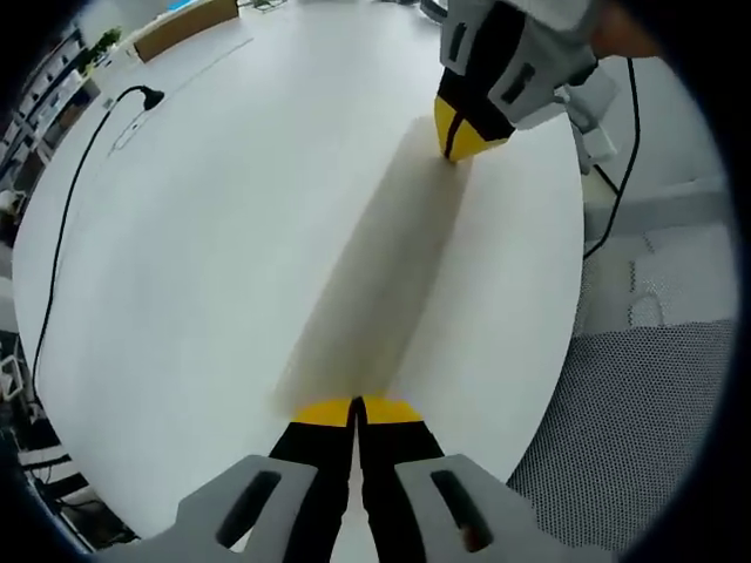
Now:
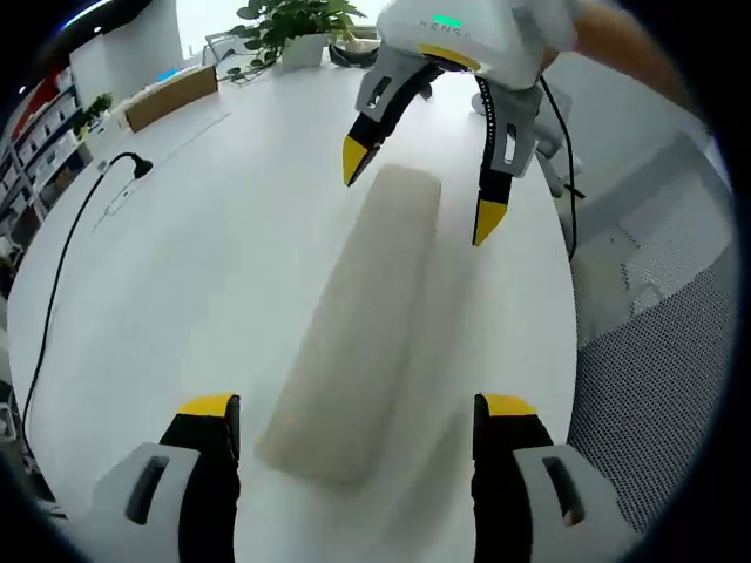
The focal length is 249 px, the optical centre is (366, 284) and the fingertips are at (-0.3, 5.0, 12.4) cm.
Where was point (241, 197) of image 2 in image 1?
[260, 131]
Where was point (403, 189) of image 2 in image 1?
[432, 147]
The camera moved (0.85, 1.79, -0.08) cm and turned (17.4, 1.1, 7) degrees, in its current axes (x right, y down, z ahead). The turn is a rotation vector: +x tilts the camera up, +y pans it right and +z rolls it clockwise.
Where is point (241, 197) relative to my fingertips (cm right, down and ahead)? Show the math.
Same point in image 1: (260, 131)
Lens distortion: too large to triangulate
Depth by eye: about 21.3 cm
Right of the camera: about -12.3 cm
Down from the camera: about -8.6 cm
Offset = (right, down, depth) - fingertips = (-12.3, -8.6, 21.3) - (-0.3, 5.0, 12.4) = (-12.0, -13.6, 8.9) cm
Would closing now pinch that exact spot? no
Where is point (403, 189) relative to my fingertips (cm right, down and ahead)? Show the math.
Same point in image 1: (432, 147)
Lens distortion: too large to triangulate
Depth by eye: about 21.5 cm
Right of the camera: about 3.4 cm
Down from the camera: about -8.8 cm
Offset = (right, down, depth) - fingertips = (3.4, -8.8, 21.5) - (-0.3, 5.0, 12.4) = (3.7, -13.8, 9.1) cm
Would closing now pinch that exact spot? no
